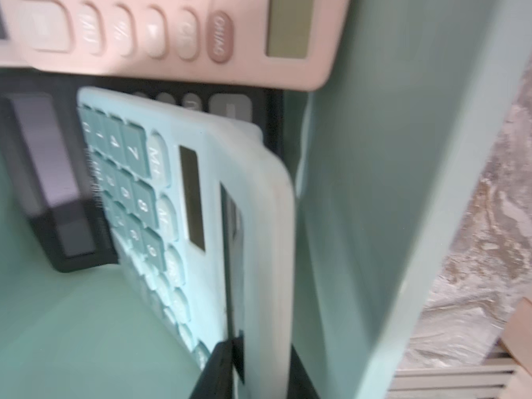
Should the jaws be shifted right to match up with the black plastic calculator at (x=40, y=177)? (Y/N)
N

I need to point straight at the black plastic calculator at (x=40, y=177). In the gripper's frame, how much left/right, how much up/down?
4.9 inches left, then 1.3 inches up

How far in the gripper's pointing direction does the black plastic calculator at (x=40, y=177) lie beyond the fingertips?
3.0 inches

